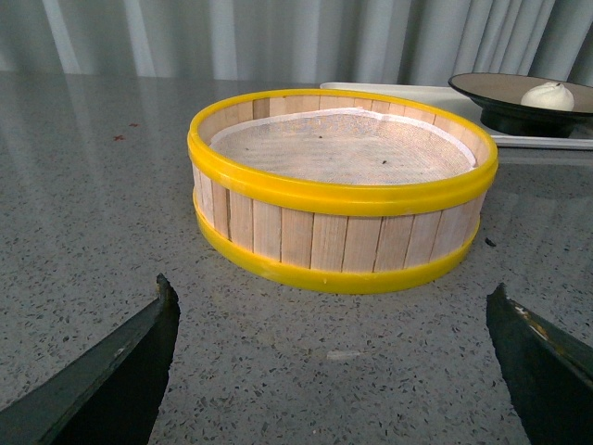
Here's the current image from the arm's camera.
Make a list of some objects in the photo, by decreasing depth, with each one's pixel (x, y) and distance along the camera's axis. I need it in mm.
1. white garlic bulb: [555, 95]; 423 mm
2. round wooden yellow container: [313, 235]; 196 mm

